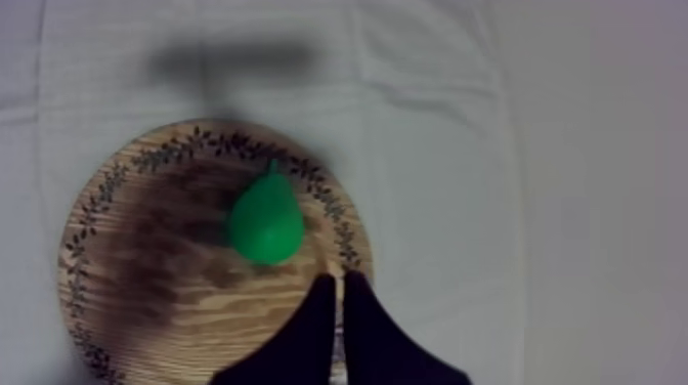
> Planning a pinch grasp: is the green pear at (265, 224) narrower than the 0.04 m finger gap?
no
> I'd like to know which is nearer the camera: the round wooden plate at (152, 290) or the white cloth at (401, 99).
the round wooden plate
